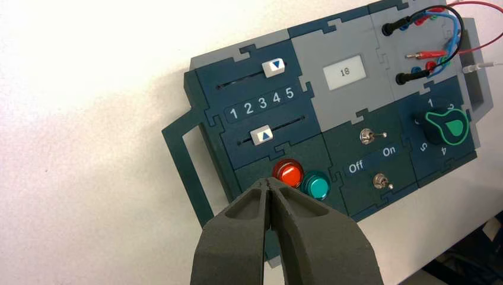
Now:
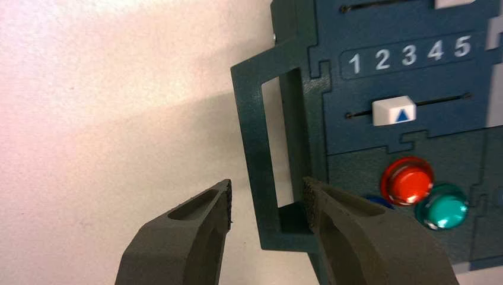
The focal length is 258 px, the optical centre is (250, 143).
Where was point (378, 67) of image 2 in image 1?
[247, 112]
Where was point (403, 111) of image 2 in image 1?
[264, 133]
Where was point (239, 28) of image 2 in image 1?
[166, 105]
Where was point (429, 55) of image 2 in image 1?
[274, 100]
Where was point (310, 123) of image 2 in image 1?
[217, 152]
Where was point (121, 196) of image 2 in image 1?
[96, 250]
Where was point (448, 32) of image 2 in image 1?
[279, 87]
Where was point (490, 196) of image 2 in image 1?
[341, 172]
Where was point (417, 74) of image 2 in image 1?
[270, 112]
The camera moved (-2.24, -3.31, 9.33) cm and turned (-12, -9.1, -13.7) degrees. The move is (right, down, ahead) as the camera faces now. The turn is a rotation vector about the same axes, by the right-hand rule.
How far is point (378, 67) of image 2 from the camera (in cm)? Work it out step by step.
Same point in image 1: (247, 112)
Lens distortion: small
With the camera's turn undone = (247, 112) rotated by (12, 9.1, 13.7) degrees = (304, 60)
Shift in x = 304 - 378 = -74 px
Pixels from centre = 304 - 250 = 54 px
Depth = (focal length × move right - pixels from centre × move ahead) / shift = (258 × (-2.24) - 54 × 9.33) / (-74) = (-577.92 - 503.82) / (-74) = -1081.74 / (-74) = 14.6 cm
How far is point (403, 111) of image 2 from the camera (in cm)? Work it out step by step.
Same point in image 1: (264, 133)
Lens distortion: small
With the camera's turn undone = (264, 133) rotated by (12, 9.1, 13.7) degrees = (315, 86)
Shift in x = 315 - 403 = -88 px
Pixels from centre = 315 - 250 = 65 px
Depth = (focal length × move right - pixels from centre × move ahead) / shift = (258 × (-2.24) - 65 × 9.33) / (-88) = (-577.92 - 606.45) / (-88) = -1184.37 / (-88) = 13.5 cm
